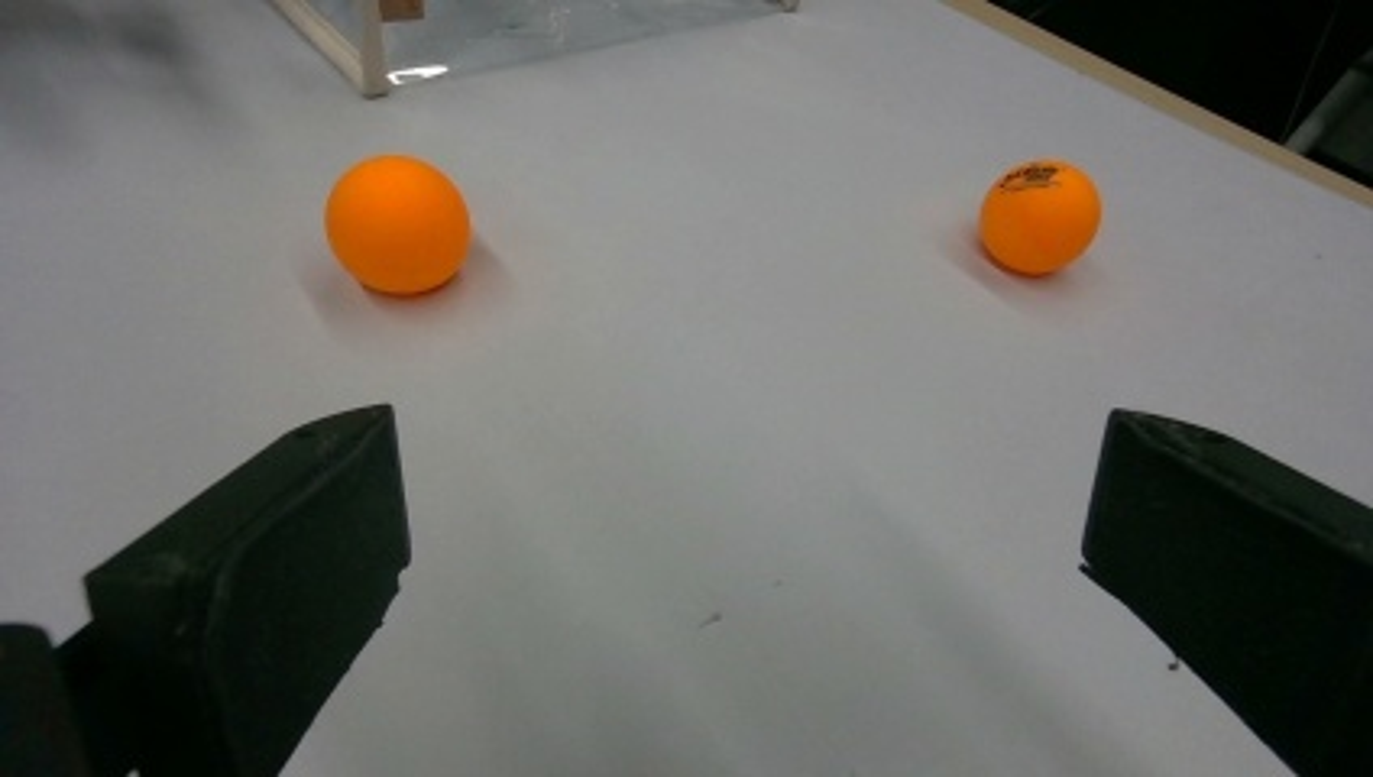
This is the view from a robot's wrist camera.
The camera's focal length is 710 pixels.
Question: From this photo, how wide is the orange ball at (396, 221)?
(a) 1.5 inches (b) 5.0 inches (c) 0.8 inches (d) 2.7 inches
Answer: a

